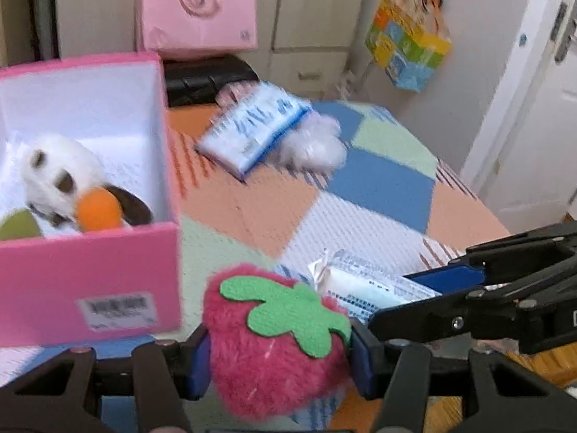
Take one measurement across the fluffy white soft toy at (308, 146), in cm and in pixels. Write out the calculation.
Physical size ≈ 7.0 cm
Opposite edges: (291, 129), (334, 172)
Size in pixels = √((334 - 291)² + (172 - 129)²) = 61 px
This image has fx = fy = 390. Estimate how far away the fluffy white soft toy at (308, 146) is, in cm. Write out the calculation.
Depth = focal length · physical size / size in pixels = 390 · 7.0 / 61 = 44.8 cm
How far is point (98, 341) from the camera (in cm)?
25.2
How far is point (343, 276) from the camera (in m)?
0.176
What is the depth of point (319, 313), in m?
0.138
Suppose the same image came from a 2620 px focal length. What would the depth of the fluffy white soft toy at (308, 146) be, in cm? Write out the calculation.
Depth = focal length · physical size / size in pixels = 2620 · 7.0 / 61 = 300.7 cm
